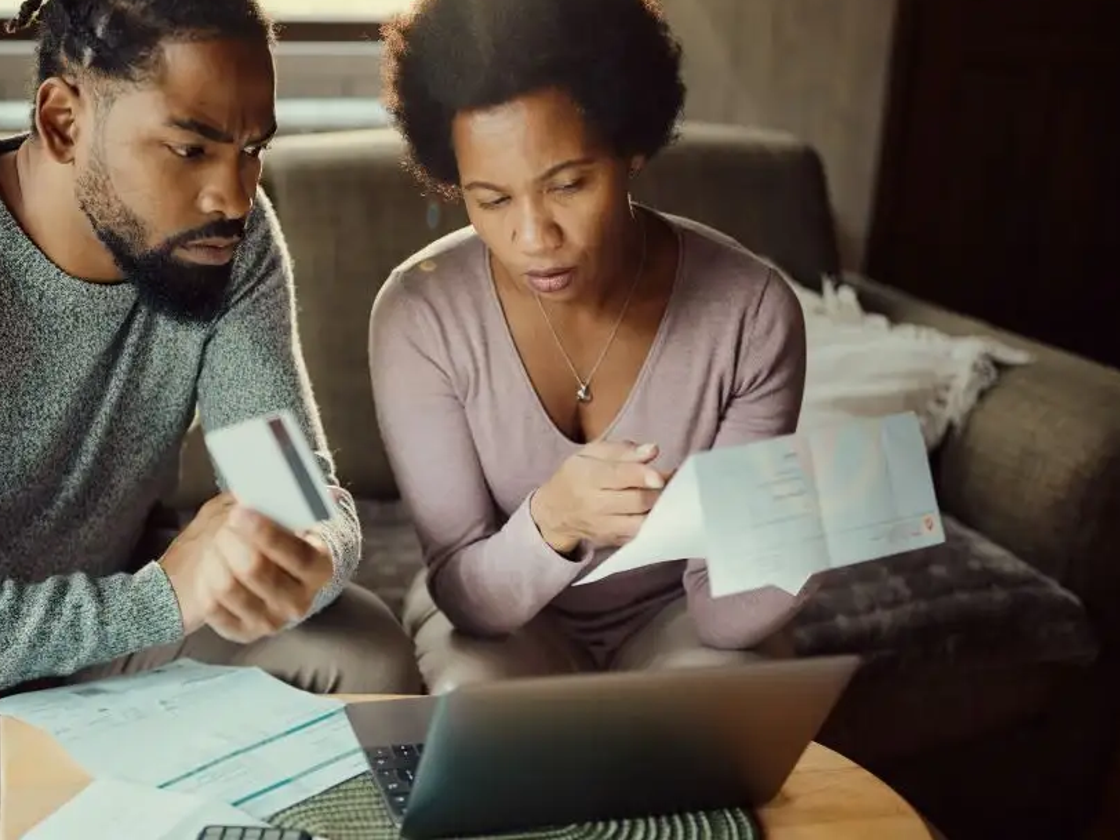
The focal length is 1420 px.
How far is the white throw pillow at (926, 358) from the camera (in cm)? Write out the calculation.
Opposite edges: (804, 317), (1031, 361)
Actual span ≈ 32.3 cm
Span in pixels = √((1031 − 804)² + (361 − 317)²) = 231 px
Depth = focal length × actual span / span in pixels = 1420 × 32.3 / 231 = 198.6 cm
